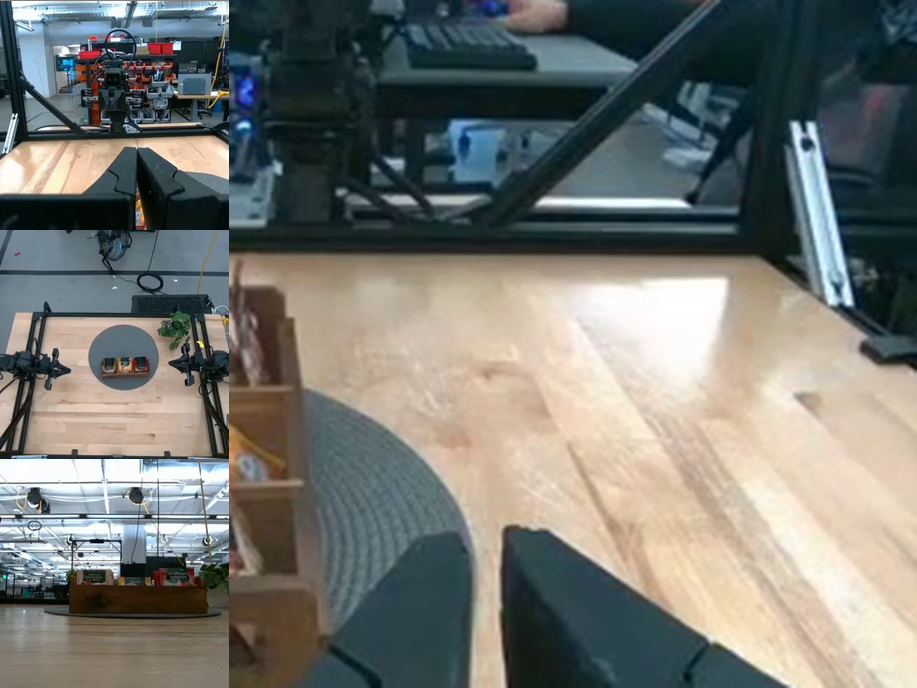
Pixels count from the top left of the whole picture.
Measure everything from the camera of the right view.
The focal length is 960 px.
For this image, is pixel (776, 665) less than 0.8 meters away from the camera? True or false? true
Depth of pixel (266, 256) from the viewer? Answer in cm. 64.9 centimeters
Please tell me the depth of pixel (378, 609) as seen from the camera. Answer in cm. 8.0 centimeters
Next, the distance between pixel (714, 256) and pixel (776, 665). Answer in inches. 18.1 inches
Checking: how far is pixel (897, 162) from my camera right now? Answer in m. 0.947 meters
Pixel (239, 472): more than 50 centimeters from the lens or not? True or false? false
